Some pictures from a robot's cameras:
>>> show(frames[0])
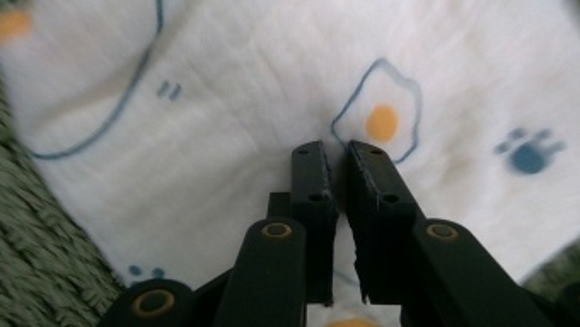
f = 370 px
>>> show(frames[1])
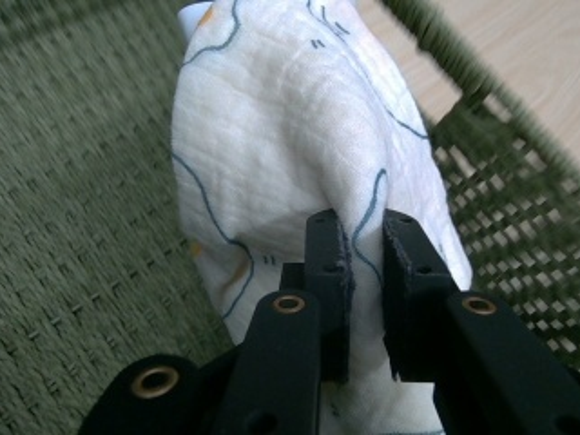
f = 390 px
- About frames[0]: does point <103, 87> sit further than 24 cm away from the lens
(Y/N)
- N.
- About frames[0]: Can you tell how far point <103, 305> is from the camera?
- Relative to the camera, point <103, 305> sits at a depth of 12.0 cm.
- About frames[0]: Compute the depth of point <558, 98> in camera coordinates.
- Point <558, 98> has a depth from the camera of 11.2 cm.
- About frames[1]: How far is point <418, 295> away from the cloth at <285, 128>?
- The straight-line distance between point <418, 295> and the cloth at <285, 128> is 5.0 cm.
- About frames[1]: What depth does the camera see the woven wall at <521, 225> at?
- The woven wall at <521, 225> lies at roughly 18.0 cm from the camera.
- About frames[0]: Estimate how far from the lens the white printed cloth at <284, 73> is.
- Measured from the camera, the white printed cloth at <284, 73> is 10.7 cm away.
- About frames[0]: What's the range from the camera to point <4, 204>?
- The camera is separated from point <4, 204> by 11.1 cm.
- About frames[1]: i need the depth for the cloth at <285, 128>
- The distance from the camera to the cloth at <285, 128> is 9.6 cm.
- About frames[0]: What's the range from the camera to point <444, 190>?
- The camera is separated from point <444, 190> by 11.0 cm.
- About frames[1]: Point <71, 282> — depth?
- The camera sees point <71, 282> at a depth of 21.6 cm.
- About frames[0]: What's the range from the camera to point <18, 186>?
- Point <18, 186> lies at roughly 11.0 cm from the camera.
